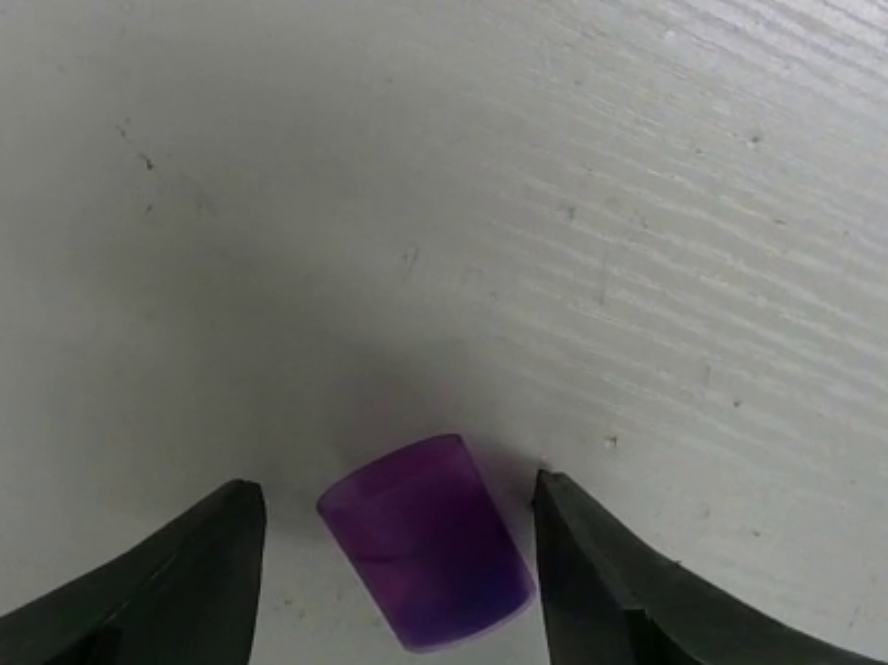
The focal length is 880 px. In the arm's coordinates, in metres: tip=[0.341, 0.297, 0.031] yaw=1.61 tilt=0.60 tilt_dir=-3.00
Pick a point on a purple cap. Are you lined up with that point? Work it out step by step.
Purple cap: at (412, 519)
Spot straight below the gripper: (398, 495)
Offset right in the image ≈ 0.003 m
Offset up in the image ≈ -0.002 m
Image right, in the arm's axes = (cos(yaw), sin(yaw)) = (cos(1.61), sin(1.61)) = (-0.039, 0.999)
Image up, in the arm's axes = (-sin(yaw), cos(yaw)) = (-0.999, -0.039)
Move = offset right × image right + offset up × image up = 0.003 × (-0.039, 0.999) + (-0.002) × (-0.999, -0.039) = (0.002, 0.003) m
New position = tip + move = (0.341, 0.297) + (0.002, 0.003) = (0.343, 0.300) m
Distance to move = √(0.002² + 0.003²) = 0.004 m
Lined up (within 0.02 m)? 0.004 < 0.02, so yes
